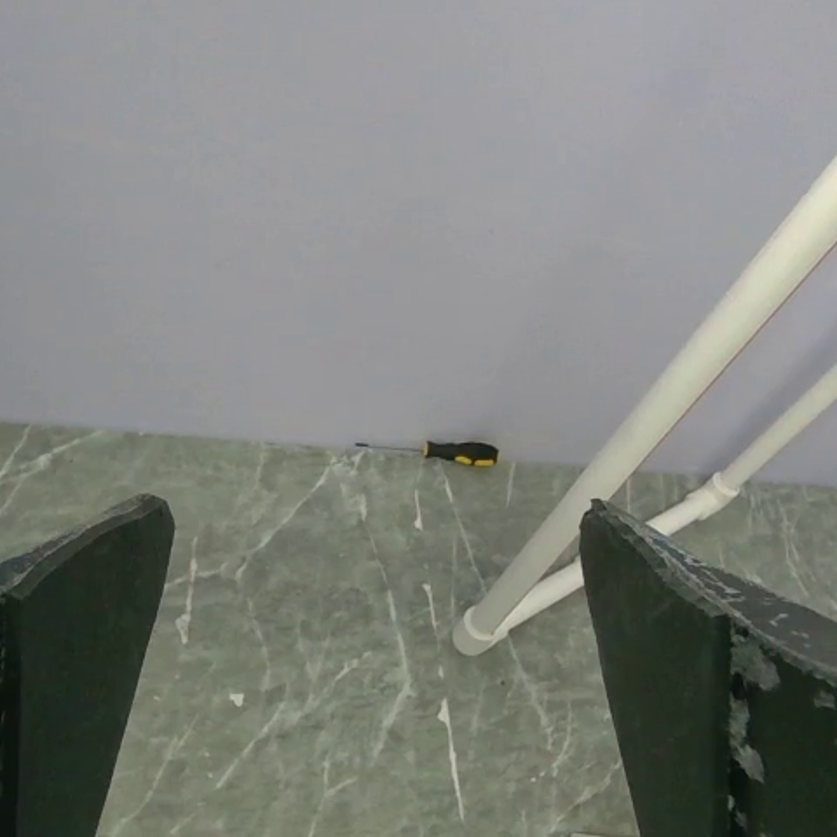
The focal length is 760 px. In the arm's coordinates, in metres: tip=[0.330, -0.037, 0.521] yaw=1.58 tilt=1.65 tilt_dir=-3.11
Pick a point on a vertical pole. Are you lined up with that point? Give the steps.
Vertical pole: pixel (747, 314)
Where the gripper would land if lowered vertically: below the picture
Offset right in the picture ≈ 0.200 m
Offset up in the picture ≈ 0.206 m
Picture right, in the arm's axes = (cos(yaw), sin(yaw)) = (cos(1.58), sin(1.58)) = (-0.009, 1.000)
Picture up, in the arm's axes = (-sin(yaw), cos(yaw)) = (-1.000, -0.009)
Move = offset right × picture right + offset up × picture up = 0.200 × (-0.009, 1.000) + 0.206 × (-1.000, -0.009) = (-0.208, 0.198) m
Goal = tip + move = (0.330, -0.037) + (-0.208, 0.198) = (0.122, 0.161) m
Distance to move = √((-0.208)² + 0.198²) = 0.287 m
Lined up (within 0.02 m)? 0.287 ≥ 0.02, so no
